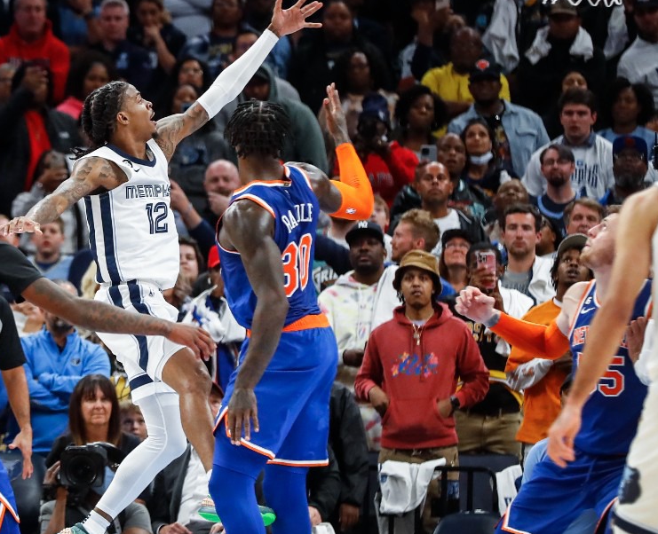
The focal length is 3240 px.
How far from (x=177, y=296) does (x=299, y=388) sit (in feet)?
25.1

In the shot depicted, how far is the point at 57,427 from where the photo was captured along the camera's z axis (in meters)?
22.7

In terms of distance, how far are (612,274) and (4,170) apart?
1752cm

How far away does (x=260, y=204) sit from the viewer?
15.6 m

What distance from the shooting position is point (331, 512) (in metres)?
21.5

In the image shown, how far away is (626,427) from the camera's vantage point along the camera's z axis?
1606cm

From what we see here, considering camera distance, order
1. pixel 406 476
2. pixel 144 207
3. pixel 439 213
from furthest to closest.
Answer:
pixel 439 213 > pixel 406 476 > pixel 144 207

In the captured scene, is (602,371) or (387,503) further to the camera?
(387,503)

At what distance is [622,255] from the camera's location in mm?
11979

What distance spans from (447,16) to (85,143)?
492 cm

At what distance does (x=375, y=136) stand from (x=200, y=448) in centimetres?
1030

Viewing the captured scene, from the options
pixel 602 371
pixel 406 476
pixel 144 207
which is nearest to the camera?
pixel 602 371

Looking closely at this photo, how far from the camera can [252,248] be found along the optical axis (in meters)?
15.3

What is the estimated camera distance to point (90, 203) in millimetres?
17644

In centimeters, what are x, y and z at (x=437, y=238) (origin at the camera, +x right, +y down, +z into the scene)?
(81, -22, 2435)

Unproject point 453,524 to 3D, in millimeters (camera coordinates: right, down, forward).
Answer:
(779, 1617, 20325)

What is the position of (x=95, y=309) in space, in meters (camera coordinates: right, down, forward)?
(-1.06, 0.19, 14.66)

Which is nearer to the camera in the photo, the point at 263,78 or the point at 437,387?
the point at 437,387

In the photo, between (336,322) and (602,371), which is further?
(336,322)

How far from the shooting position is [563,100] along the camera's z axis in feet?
90.2

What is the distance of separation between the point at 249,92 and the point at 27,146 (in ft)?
7.31

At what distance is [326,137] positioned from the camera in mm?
29577

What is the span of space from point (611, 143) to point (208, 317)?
589cm
